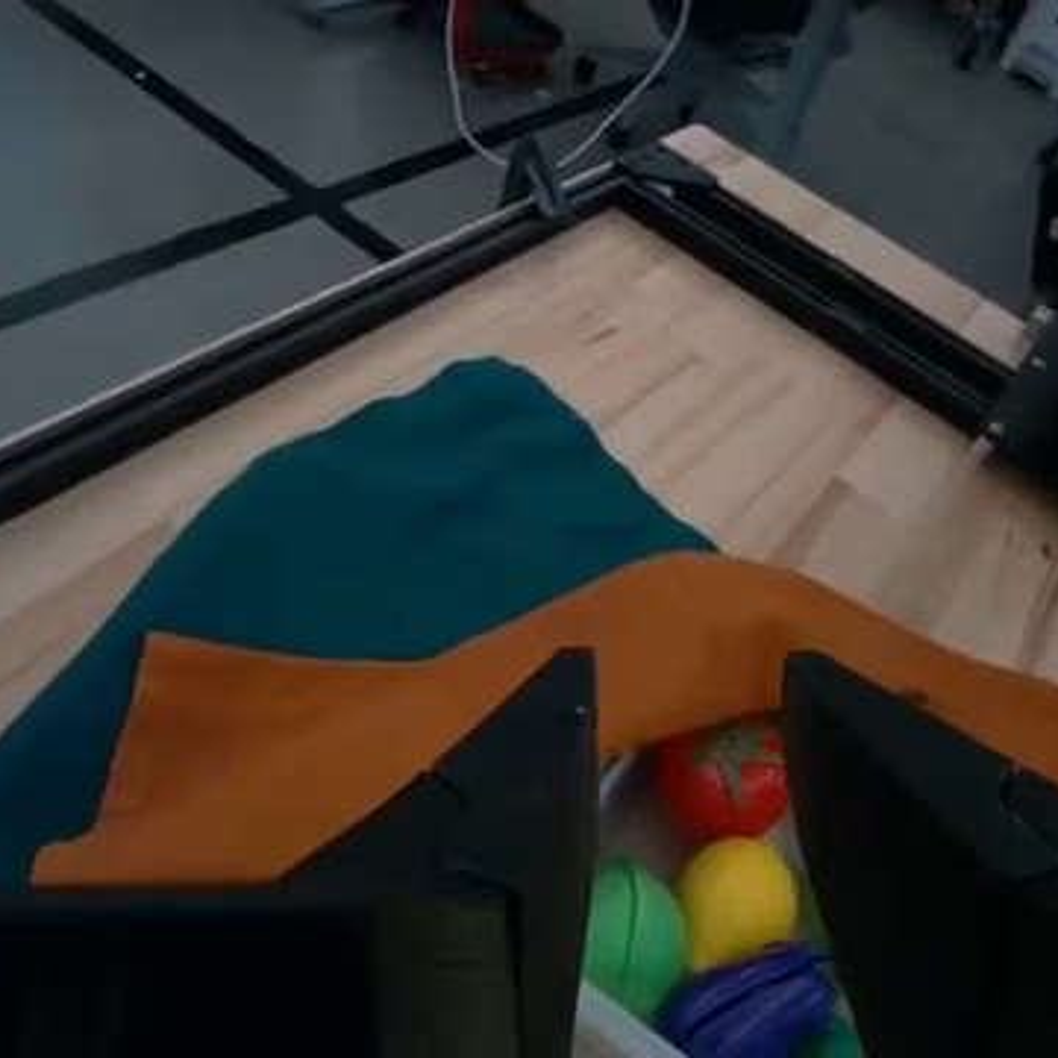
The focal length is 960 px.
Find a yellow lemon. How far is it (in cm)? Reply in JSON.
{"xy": [739, 883], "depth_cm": 33.4}
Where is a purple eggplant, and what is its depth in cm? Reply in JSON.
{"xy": [753, 1009], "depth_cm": 29.6}
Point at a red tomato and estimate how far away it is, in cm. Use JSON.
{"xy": [721, 762], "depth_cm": 35.7}
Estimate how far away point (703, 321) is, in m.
0.635
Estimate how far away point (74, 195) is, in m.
1.849
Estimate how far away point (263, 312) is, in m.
1.778
